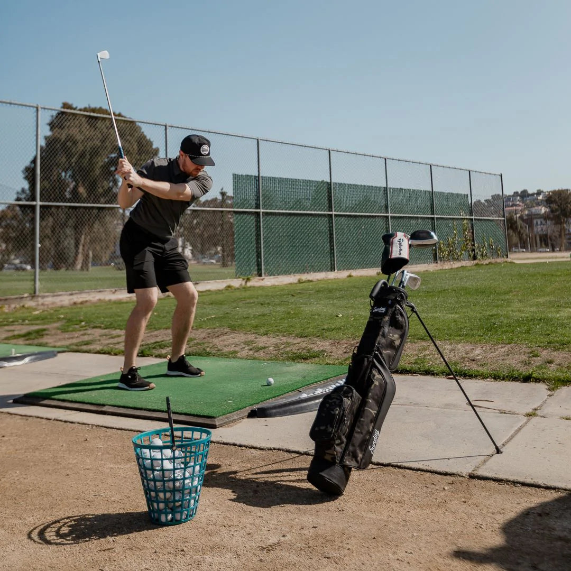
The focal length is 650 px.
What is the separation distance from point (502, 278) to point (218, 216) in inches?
274

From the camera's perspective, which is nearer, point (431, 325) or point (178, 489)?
point (178, 489)

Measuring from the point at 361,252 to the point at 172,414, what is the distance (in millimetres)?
15849

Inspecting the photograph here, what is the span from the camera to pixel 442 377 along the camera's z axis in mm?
5824

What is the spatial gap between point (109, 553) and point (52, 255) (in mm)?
11602

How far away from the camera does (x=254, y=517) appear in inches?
120

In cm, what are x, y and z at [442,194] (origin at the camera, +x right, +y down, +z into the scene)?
(589, -342, 2430)

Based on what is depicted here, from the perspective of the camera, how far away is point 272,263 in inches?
682

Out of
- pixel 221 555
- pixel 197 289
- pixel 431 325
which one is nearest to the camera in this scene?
pixel 221 555

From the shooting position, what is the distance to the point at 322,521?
116 inches

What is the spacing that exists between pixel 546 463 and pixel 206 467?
1897 millimetres

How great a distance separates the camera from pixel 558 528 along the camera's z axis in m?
2.74

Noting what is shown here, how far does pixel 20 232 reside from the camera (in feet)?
42.8

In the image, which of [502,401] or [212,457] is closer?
[212,457]

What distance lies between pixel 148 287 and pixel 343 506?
3.16 metres

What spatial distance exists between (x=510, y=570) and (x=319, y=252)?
54.3ft

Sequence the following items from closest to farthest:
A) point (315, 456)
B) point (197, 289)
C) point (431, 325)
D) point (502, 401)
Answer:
point (315, 456), point (502, 401), point (431, 325), point (197, 289)

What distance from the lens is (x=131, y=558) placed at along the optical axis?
8.75ft

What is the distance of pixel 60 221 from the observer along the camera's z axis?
1356 centimetres

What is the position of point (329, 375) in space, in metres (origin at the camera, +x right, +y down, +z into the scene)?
(0.41, 0.83, 5.95)

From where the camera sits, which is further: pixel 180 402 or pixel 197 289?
pixel 197 289

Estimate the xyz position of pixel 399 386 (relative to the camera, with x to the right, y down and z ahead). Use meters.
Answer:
(0.99, 0.87, 5.58)

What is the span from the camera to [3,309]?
12.7 m
